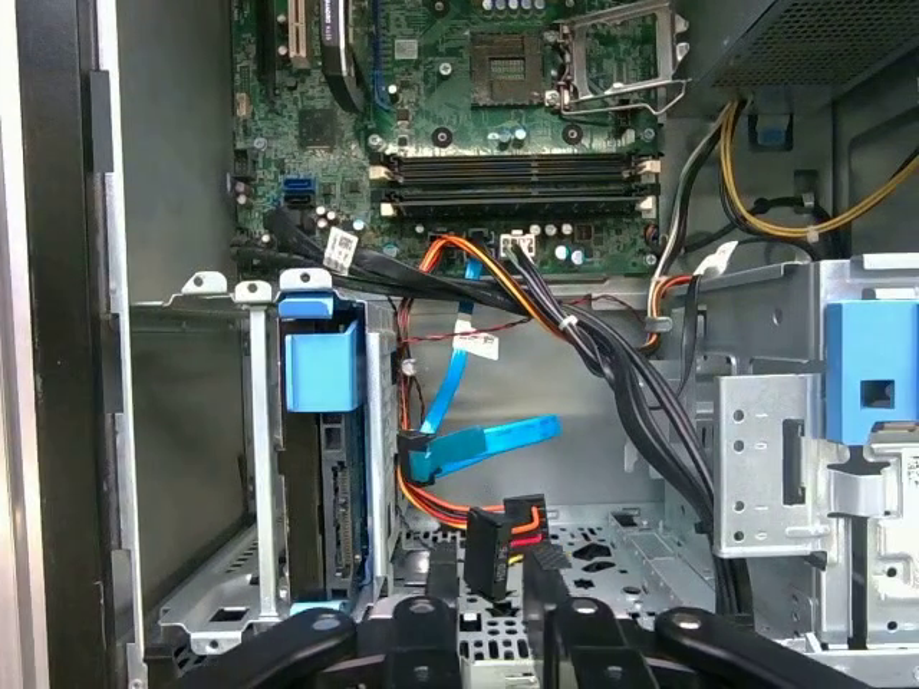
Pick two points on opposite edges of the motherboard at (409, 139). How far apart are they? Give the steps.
Actual span ≈ 24.3 cm
Edge pixels: (236, 139), (658, 139)
Span in pixels = 658 - 236 = 422 px
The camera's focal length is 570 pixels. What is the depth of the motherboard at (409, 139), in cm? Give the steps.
Distance from the camera = focal length × actual span / span in pixels = 570 × 24.3 / 422 = 32.8 cm
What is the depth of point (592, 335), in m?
0.28
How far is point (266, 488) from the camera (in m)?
0.20
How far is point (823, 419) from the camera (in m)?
0.18
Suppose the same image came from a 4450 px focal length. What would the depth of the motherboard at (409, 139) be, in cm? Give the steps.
Distance from the camera = focal length × actual span / span in pixels = 4450 × 24.3 / 422 = 256.2 cm
